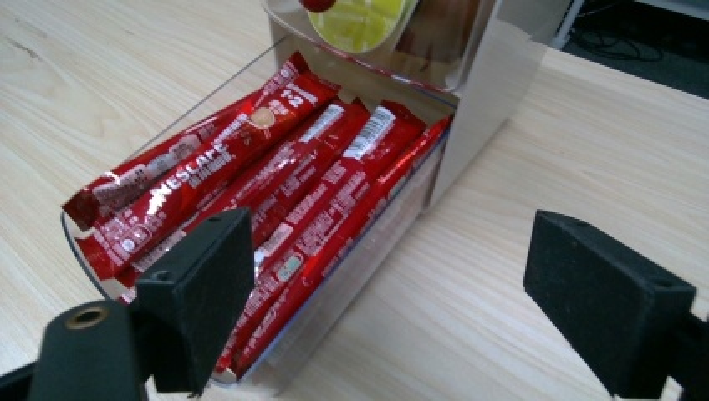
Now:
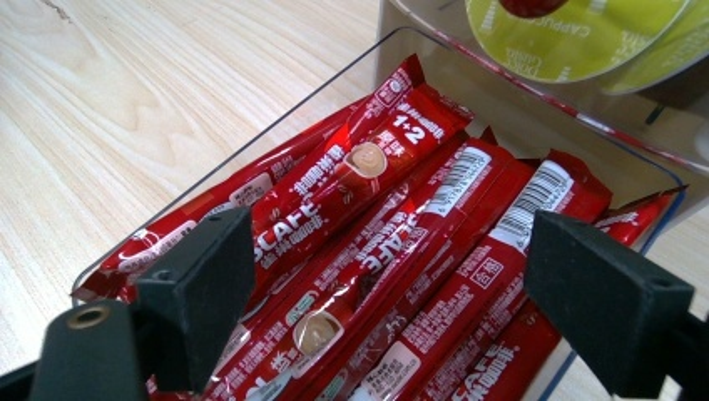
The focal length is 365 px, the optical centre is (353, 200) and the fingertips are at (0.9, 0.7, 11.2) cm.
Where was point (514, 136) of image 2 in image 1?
[367, 97]
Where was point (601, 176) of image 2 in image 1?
[418, 114]
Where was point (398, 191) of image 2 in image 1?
[288, 138]
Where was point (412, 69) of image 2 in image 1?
[297, 61]
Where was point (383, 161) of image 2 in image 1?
[272, 118]
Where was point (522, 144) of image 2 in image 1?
[373, 102]
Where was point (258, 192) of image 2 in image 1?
[190, 149]
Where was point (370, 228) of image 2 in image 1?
[267, 162]
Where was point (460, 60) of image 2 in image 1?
[332, 57]
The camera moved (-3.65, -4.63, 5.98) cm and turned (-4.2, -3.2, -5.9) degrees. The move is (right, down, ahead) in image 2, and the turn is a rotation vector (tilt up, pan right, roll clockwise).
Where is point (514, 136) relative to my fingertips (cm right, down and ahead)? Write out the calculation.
In image 1: (367, 97)
Lens distortion: small
Without the rotation = (367, 97) rotated by (4.2, 3.2, 5.9) degrees = (400, 70)
Parallax in x = 400 − 514 = -114 px
Pixels from centre = 400 − 353 = 47 px
Depth = (focal length × move right − pixels from centre × move ahead) / parallax = (365 × (-3.65) − 47 × 5.98) / (-114) = (-1332.25 − 281.06) / (-114) = -1613.31 / (-114) = 14.2 cm
Right of the camera = (x − centre x) × depth / focal length = (514 − 353) × 14.2 / 365 = 6.3 cm
Down from the camera = (y − centre y) × depth / focal length = (136 − 200) × 14.2 / 365 = -2.5 cm
From the fingertips = (right, down, depth) − fingertips = (6.3, -2.5, 14.2) − (0.9, 0.7, 11.2) = (5.4, -3.2, 3.0) cm
Is that point where the fingertips would close? no
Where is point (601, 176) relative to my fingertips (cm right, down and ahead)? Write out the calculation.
In image 1: (418, 114)
Lens distortion: small
Without the rotation = (418, 114) rotated by (4.2, 3.2, 5.9) degrees = (451, 92)
Parallax in x = 451 − 601 = -150 px
Pixels from centre = 451 − 353 = 98 px
Depth = (focal length × move right − pixels from centre × move ahead) / parallax = (365 × (-3.65) − 98 × 5.98) / (-150) = (-1332.25 − 586.04) / (-150) = -1918.29 / (-150) = 12.8 cm
Right of the camera = (x − centre x) × depth / focal length = (601 − 353) × 12.8 / 365 = 8.7 cm
Down from the camera = (y − centre y) × depth / focal length = (176 − 200) × 12.8 / 365 = -0.8 cm
From the fingertips = (right, down, depth) − fingertips = (8.7, -0.8, 12.8) − (0.9, 0.7, 11.2) = (7.8, -1.5, 1.6) cm
Is that point where the fingertips would close? no
